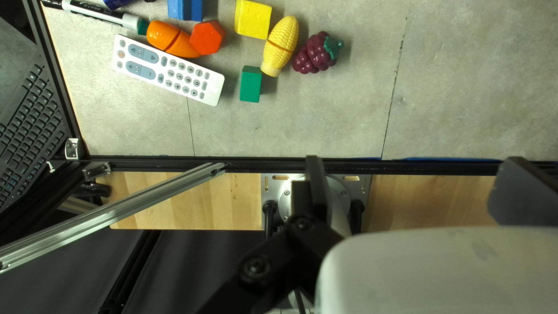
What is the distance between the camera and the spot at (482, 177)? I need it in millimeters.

533

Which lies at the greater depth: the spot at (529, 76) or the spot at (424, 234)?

spot at (529, 76)

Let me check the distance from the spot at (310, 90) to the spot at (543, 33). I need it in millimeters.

321

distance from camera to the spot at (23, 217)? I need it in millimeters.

368

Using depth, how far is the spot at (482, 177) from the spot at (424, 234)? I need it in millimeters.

551

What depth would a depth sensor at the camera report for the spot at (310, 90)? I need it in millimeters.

458

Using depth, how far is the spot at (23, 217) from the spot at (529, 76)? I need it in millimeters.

695

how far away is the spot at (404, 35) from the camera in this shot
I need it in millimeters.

421

